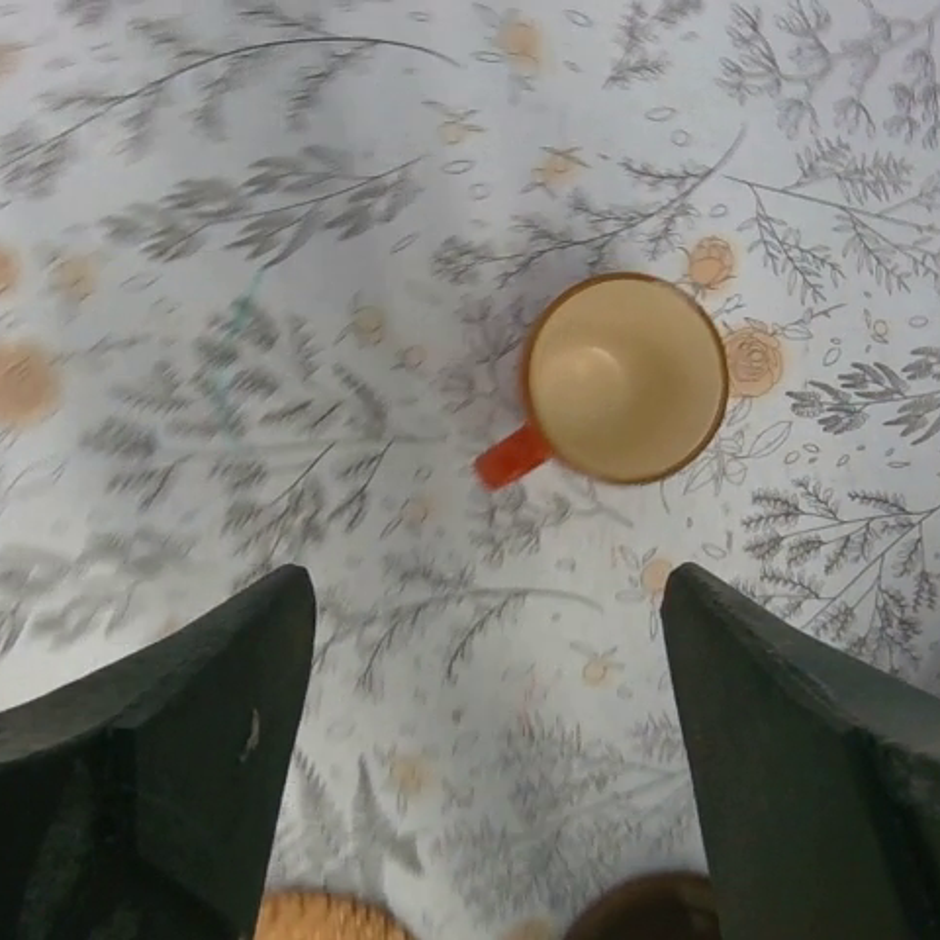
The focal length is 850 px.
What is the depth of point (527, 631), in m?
0.31
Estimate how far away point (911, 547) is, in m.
0.33
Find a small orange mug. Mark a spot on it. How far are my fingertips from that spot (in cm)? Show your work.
Where the fingertips would meet: at (487, 584), depth ≈ 14.9 cm
Small orange mug: at (625, 382), depth ≈ 26.1 cm
Forward = object depth - fingertip depth = 26.1 - 14.9 = 11.2 cm
Right of the fingertips ≈ 4.2 cm
Down from the fingertips ≈ -4.8 cm
Straight-line distance = sqrt(forward^2 + right^2 + down^2) = sqrt(11.2^2 + 4.2^2 + (-4.8)^2) = 12.9 cm
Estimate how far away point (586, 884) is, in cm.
31.6
